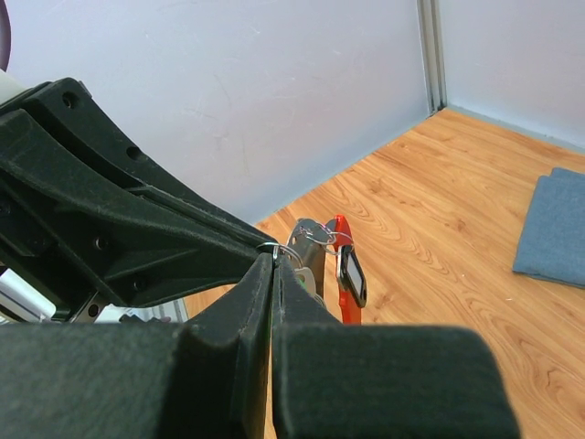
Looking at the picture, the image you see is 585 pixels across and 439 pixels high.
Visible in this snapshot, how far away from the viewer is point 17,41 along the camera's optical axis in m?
0.511

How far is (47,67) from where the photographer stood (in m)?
0.538

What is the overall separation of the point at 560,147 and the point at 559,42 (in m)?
0.170

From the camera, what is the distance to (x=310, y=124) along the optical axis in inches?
30.26

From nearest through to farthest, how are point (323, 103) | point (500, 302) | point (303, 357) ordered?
point (303, 357)
point (500, 302)
point (323, 103)

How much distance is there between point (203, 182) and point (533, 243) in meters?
0.580

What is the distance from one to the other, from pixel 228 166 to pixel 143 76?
0.229 metres

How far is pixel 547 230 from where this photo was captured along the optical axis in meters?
0.487

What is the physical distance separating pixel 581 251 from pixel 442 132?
15.25 inches

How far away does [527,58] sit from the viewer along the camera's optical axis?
0.612m

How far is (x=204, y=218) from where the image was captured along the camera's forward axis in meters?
0.157

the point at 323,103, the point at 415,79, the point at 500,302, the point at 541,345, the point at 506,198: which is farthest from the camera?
the point at 415,79

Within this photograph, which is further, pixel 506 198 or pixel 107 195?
pixel 506 198

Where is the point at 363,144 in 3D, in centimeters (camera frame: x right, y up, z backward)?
(17.6, 17.4, -85.0)

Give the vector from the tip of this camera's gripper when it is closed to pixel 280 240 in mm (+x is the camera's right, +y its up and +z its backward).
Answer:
(-12, -27, -541)

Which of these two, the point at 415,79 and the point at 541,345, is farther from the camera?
the point at 415,79

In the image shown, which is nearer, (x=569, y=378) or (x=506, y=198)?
(x=569, y=378)

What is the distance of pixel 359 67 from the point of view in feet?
2.454

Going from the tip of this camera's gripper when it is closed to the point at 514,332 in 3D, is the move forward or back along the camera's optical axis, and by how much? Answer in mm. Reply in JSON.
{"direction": "forward", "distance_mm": 277}

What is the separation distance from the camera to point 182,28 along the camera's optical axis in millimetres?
587

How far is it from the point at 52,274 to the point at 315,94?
66.3cm

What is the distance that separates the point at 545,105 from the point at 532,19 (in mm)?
149

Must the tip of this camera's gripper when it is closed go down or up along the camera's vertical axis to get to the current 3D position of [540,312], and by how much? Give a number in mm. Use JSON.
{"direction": "down", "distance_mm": 97}

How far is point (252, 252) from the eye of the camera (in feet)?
0.519

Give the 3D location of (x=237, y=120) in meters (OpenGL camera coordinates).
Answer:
(-0.103, 0.191, -0.700)

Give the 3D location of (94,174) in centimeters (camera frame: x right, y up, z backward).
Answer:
(-7.8, 1.7, -14.2)

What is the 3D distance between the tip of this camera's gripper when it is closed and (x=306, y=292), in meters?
0.049
